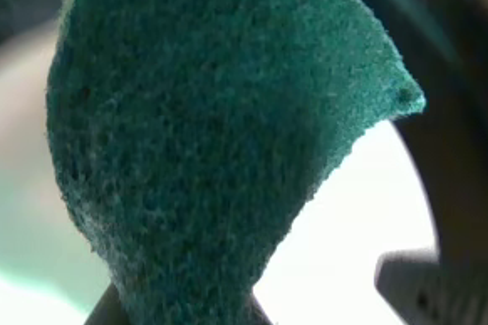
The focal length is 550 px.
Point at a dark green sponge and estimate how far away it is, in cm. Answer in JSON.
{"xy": [228, 71], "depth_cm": 7.2}
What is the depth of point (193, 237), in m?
0.07
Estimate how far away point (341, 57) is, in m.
0.08
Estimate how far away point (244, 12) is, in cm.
7.3
